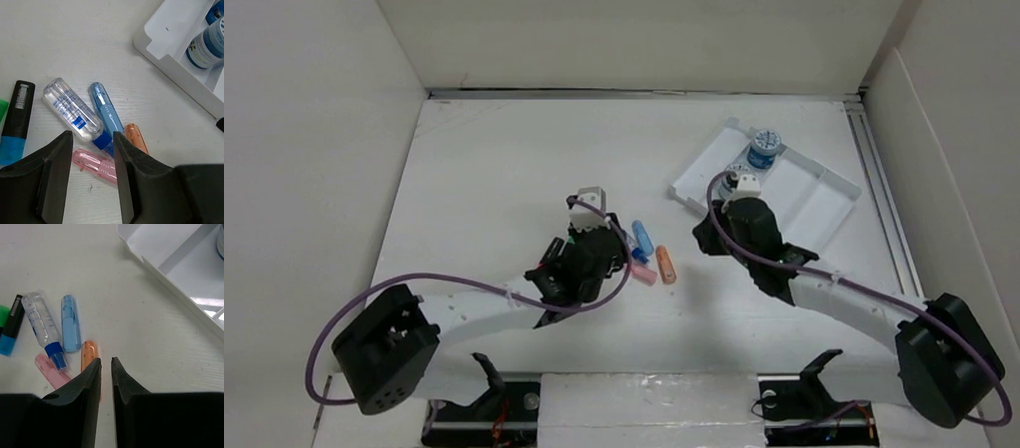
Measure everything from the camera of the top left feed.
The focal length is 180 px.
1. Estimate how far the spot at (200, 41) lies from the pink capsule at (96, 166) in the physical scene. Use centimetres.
approx. 28.1 cm
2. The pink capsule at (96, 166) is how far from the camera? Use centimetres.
approx. 23.4 cm
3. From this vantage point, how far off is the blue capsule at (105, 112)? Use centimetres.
approx. 25.6 cm
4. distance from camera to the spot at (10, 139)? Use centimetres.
approx. 20.0 cm
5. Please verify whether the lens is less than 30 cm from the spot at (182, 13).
no
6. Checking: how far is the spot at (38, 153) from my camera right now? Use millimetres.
approx. 93 mm
